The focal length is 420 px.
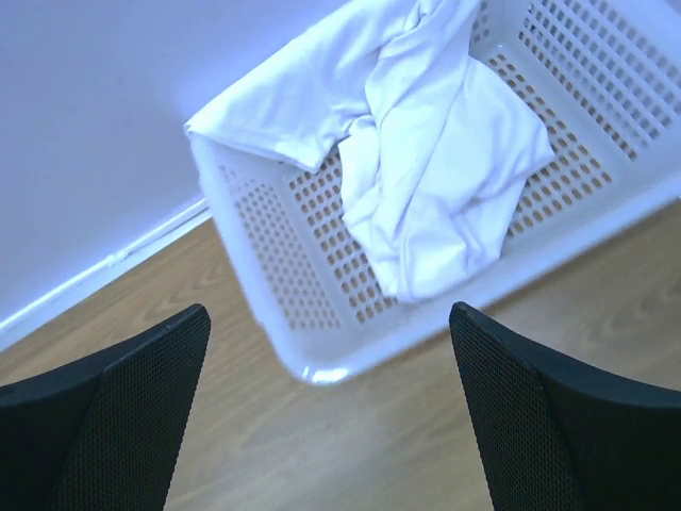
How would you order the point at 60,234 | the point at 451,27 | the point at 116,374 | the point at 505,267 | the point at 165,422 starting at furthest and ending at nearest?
the point at 60,234, the point at 451,27, the point at 505,267, the point at 165,422, the point at 116,374

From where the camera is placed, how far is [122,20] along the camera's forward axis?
0.920ft

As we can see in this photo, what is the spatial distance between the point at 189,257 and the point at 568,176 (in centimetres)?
38.6

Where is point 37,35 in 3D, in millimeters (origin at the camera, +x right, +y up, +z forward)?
(-197, 143, 266)

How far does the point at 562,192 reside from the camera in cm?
36.4

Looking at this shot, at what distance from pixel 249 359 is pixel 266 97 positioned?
245 millimetres

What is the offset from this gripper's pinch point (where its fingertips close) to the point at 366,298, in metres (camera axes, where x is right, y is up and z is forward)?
(0.027, -0.018, 0.239)

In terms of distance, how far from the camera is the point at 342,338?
35.1 centimetres

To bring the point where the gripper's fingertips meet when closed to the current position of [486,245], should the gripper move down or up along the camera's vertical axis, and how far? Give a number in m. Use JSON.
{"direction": "up", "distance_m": 0.030}

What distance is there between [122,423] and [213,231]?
0.384 metres

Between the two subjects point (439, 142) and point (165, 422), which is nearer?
point (165, 422)

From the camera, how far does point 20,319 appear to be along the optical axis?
19.78 inches

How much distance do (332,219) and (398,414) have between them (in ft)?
0.630

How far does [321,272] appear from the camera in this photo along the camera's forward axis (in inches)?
15.74

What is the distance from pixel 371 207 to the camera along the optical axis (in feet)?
1.267

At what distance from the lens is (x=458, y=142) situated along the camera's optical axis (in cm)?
35.9

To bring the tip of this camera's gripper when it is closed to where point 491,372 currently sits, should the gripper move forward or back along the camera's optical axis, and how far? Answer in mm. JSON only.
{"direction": "back", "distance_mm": 42}

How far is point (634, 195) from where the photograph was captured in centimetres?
26.6

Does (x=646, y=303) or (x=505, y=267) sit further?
(x=646, y=303)

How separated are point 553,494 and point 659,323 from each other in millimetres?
326

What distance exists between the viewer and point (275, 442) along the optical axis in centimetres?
38.2

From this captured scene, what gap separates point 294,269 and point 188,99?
0.569 feet

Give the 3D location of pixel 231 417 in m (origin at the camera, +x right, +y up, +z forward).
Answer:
(-0.107, -0.153, 0.398)

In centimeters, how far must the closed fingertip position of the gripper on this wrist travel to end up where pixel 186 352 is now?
4.8

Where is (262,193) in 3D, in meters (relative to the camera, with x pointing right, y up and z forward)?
(-0.077, 0.061, 0.394)

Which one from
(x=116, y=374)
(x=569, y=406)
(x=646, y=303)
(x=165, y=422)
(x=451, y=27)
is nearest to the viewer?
(x=569, y=406)

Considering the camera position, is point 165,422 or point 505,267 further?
point 505,267
